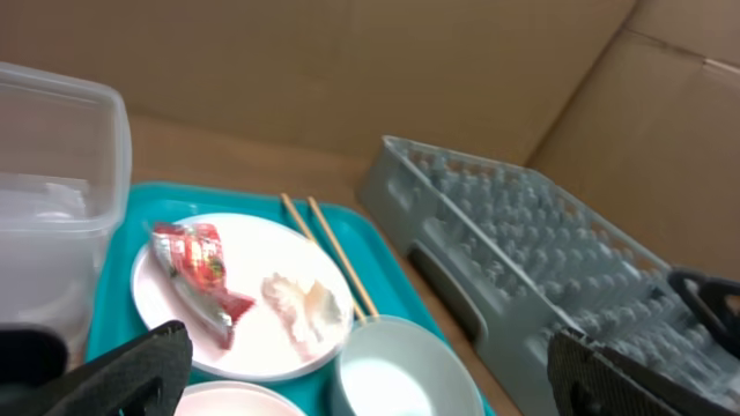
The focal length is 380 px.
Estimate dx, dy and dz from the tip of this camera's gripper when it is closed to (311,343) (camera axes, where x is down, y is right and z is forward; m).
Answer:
(0.075, -0.047, 0.207)

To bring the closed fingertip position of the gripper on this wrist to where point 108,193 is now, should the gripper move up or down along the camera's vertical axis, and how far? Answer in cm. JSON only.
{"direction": "up", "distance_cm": 4.4}

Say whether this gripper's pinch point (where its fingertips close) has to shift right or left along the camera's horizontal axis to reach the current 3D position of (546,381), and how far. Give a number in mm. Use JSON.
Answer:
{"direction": "right", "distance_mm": 171}

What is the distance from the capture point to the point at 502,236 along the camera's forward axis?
0.619m

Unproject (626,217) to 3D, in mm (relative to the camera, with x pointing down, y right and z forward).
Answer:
(20, 601, 878)

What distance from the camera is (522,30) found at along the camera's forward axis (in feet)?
2.467

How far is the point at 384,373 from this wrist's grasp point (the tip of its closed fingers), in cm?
25.6

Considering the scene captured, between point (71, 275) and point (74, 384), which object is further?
point (71, 275)

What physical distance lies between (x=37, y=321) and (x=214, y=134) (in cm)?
38.8

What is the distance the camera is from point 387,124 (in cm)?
73.8

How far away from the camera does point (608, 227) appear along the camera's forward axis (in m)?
0.758

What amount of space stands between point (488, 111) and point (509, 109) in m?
0.067

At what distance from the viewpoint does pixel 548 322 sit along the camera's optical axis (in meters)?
0.368

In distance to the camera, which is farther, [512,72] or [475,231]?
[512,72]

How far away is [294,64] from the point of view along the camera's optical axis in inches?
23.16

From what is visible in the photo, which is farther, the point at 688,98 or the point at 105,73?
the point at 688,98

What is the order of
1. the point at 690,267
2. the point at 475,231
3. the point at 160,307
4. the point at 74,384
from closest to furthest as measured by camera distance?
1. the point at 74,384
2. the point at 160,307
3. the point at 475,231
4. the point at 690,267

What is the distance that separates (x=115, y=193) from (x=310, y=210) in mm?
269

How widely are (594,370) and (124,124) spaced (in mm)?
341

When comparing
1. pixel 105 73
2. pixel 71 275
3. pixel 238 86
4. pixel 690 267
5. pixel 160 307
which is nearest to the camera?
pixel 71 275

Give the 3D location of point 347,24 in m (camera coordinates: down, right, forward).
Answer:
(-0.290, -0.037, 0.587)

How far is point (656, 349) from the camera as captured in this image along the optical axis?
543 mm

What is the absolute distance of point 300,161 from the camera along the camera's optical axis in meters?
0.634

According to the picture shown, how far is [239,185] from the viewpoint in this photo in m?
0.495

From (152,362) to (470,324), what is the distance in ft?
1.339

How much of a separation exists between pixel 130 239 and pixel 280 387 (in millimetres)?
191

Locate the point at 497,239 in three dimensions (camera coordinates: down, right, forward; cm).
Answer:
(5.0, 20.7, 61.4)
